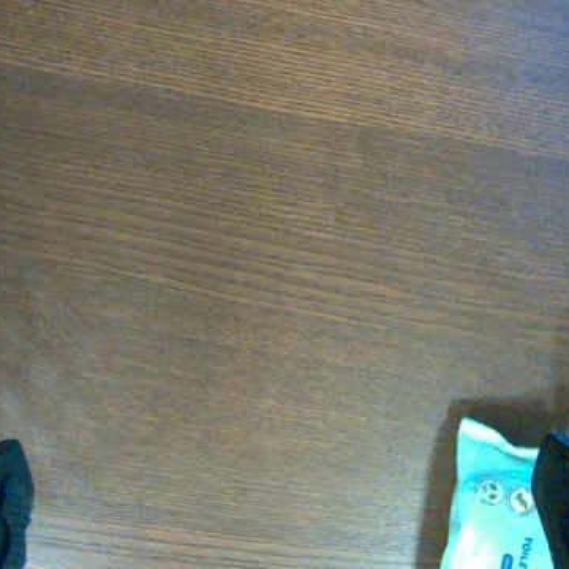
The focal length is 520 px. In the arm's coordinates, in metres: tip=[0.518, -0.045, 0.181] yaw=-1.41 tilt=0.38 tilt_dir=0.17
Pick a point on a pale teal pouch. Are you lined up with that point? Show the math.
Pale teal pouch: at (497, 535)
Going straight down, the gripper lands at: (286, 319)
Offset right in the image: about 0.111 m
Offset up in the image: about -0.109 m
Image right, in the arm's axes = (cos(yaw), sin(yaw)) = (cos(-1.41), sin(-1.41)) = (0.160, -0.987)
Image up, in the arm's axes = (-sin(yaw), cos(yaw)) = (0.987, 0.160)
Move = offset right * image right + offset up * image up = 0.111 * (0.160, -0.987) + (-0.109) * (0.987, 0.160) = (-0.090, -0.127) m
Target = tip + move = (0.518, -0.045) + (-0.090, -0.127) = (0.428, -0.172) m
Distance to move = sqrt((-0.090)^2 + (-0.127)^2) = 0.156 m
Lined up (within 0.02 m)? 0.156 >= 0.02, so no
